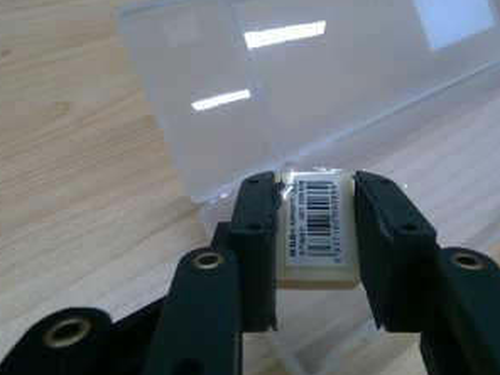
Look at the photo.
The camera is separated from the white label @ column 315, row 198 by 4.2 inches.
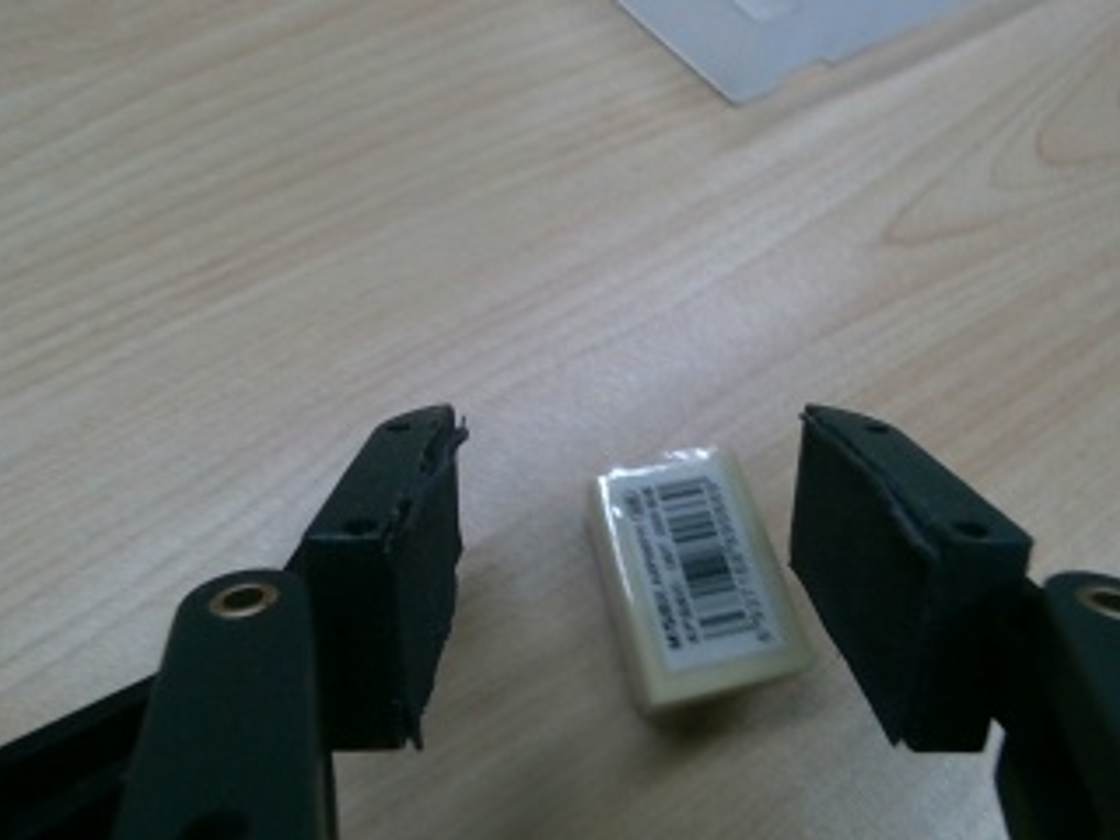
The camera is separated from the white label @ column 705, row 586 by 4.1 inches.
